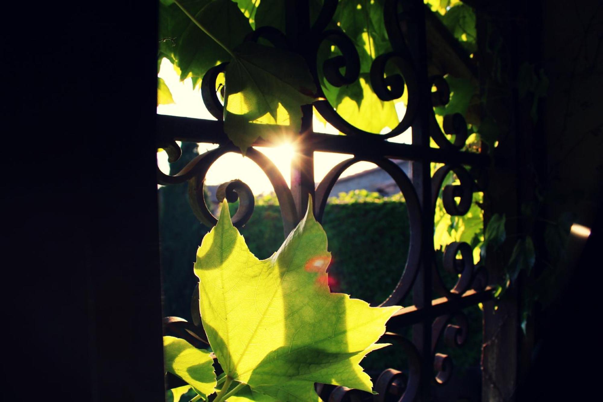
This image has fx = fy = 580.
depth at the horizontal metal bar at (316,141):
71.1cm
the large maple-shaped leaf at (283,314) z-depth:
44.1cm
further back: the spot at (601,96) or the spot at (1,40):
the spot at (601,96)
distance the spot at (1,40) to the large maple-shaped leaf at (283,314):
26.6cm
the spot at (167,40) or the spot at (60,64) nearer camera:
the spot at (60,64)
